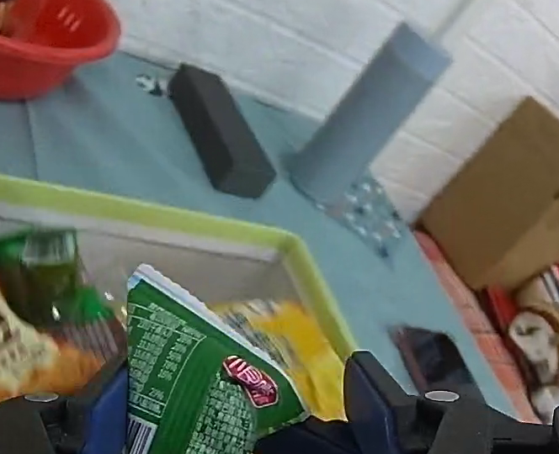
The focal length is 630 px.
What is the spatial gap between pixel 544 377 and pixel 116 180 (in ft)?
2.098

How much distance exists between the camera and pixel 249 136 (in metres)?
0.542

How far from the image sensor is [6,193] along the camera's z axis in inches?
9.44

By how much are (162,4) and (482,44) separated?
410mm

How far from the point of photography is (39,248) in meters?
0.230

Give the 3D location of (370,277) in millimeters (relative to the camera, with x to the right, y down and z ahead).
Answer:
(81, 45, 554)

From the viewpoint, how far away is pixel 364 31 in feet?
2.222

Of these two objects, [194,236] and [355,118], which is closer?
[194,236]

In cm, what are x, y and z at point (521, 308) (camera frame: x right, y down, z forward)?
(35.8, 12.0, 87.6)

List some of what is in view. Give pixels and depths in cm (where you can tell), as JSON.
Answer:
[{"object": "black block", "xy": [224, 130], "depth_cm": 52.3}, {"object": "grey cylinder", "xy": [371, 109], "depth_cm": 55.1}, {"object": "round red plastic basket", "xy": [5, 21]}]

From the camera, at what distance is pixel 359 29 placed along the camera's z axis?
0.672 m

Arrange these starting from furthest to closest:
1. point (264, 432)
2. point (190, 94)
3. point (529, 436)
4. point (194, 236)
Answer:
point (190, 94), point (194, 236), point (264, 432), point (529, 436)

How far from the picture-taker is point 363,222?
626 mm

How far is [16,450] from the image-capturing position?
0.080 metres

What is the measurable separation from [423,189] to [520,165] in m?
0.153

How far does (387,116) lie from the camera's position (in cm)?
55.4

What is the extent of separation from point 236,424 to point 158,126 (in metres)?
0.424

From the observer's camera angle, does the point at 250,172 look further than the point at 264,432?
Yes
